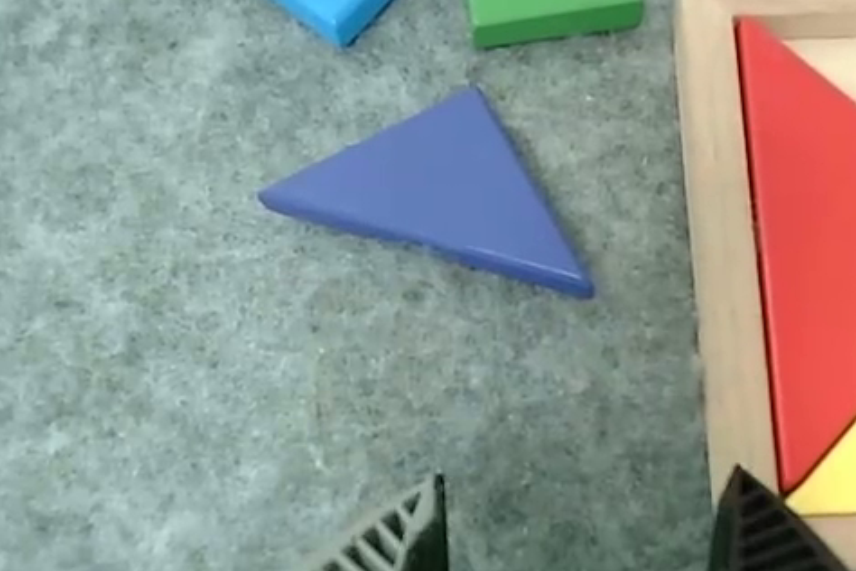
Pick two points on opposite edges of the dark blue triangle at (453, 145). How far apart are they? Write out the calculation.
Real span: about 2.7 cm
Opposite edges: (425, 247), (470, 87)
Span in pixels = sqrt((470 - 425)^2 + (247 - 87)^2) = 166 px
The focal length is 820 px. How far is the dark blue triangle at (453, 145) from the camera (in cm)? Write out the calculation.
Distance = focal length * real span / span in pixels = 820 * 2.7 / 166 = 13.3 cm
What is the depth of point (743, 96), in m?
0.136
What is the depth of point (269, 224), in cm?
13.2
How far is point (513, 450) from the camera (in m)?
0.129
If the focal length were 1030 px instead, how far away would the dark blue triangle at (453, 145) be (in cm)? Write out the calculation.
Distance = focal length * real span / span in pixels = 1030 * 2.7 / 166 = 16.8 cm
